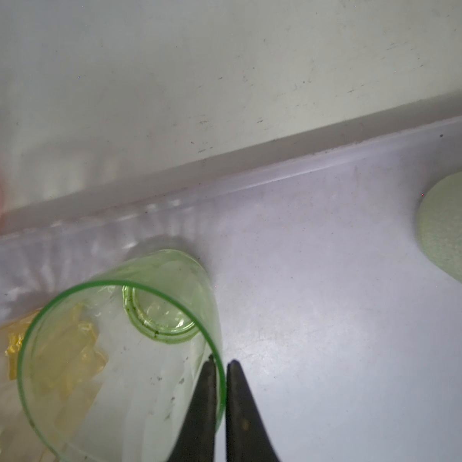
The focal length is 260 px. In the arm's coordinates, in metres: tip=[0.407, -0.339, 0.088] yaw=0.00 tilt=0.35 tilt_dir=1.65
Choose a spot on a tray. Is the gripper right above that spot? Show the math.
Tray: pixel (390, 368)
Spot straight below the gripper: (219, 296)
Offset right in the image: about 0.110 m
Offset up in the image: about -0.043 m
Image right, in the arm's axes = (cos(yaw), sin(yaw)) = (cos(0.00), sin(0.00)) = (1.000, 0.000)
Image up, in the arm's axes = (-sin(yaw), cos(yaw)) = (0.000, 1.000)
Move = offset right * image right + offset up * image up = 0.110 * (1.000, 0.000) + (-0.043) * (0.000, 1.000) = (0.110, -0.043) m
Target = tip + move = (0.407, -0.339) + (0.110, -0.043) = (0.517, -0.382) m
Distance to move = sqrt(0.110^2 + (-0.043)^2) = 0.118 m
Lined up (within 0.02 m)? 0.118 >= 0.02, so no
